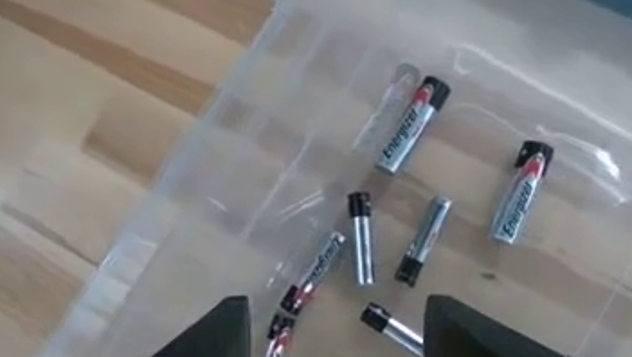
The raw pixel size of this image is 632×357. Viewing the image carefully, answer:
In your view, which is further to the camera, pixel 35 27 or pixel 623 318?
pixel 35 27

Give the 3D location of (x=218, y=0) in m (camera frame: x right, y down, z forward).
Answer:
(-0.052, -0.093, 0.315)

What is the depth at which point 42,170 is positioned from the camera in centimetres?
30.0

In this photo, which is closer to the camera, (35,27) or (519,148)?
(519,148)

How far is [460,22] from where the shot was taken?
0.304m

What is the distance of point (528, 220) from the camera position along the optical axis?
28.1cm

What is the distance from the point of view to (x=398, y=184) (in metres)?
0.288

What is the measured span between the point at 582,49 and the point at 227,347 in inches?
10.75

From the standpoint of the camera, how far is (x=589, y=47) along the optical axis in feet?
0.974

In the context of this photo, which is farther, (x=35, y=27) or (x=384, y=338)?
(x=35, y=27)

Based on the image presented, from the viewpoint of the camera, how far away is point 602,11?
0.985ft

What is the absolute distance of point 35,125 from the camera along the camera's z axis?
306mm

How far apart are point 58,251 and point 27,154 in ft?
0.181

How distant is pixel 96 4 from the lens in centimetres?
31.9

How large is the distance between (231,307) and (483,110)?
22.5 centimetres

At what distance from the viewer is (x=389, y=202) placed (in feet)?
0.939

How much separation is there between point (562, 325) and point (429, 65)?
139mm

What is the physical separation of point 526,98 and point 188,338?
0.250m

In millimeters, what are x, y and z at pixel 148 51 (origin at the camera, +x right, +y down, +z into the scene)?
(-89, -67, 311)

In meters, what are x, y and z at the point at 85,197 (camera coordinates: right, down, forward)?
(-0.119, 0.010, 0.296)

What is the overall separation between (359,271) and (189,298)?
84 mm
